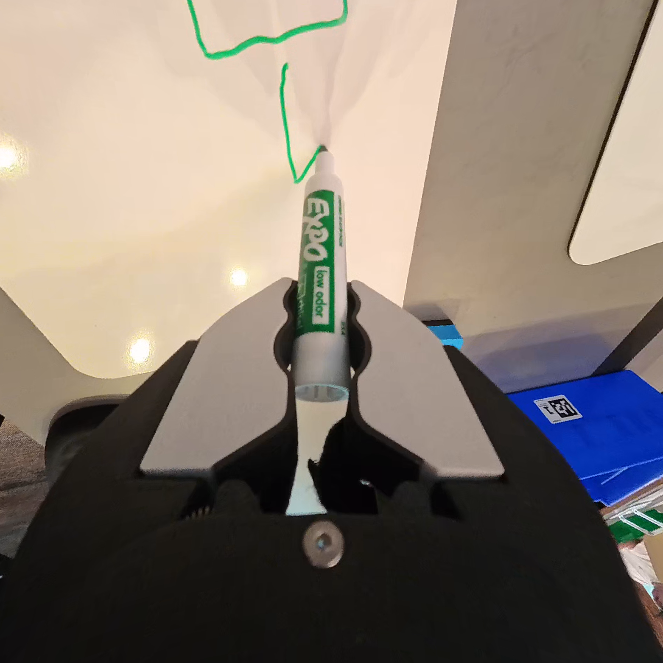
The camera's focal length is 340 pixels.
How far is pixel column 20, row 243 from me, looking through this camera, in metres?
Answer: Maybe 0.156 metres.
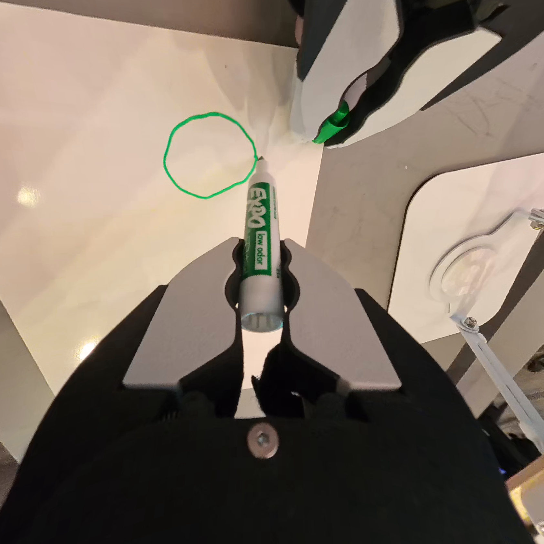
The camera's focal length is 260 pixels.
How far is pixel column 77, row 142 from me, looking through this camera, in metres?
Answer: Maybe 0.143 metres.
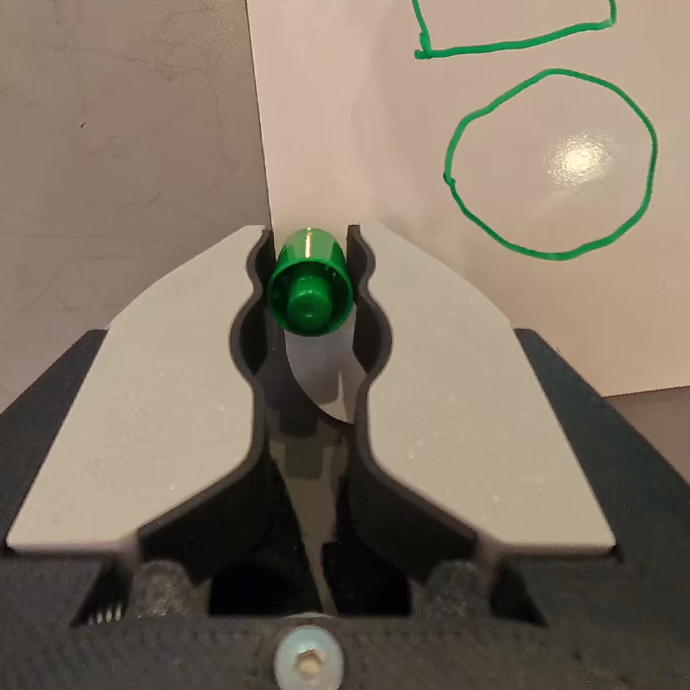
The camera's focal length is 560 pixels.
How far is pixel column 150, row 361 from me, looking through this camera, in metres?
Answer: Maybe 0.085 metres.
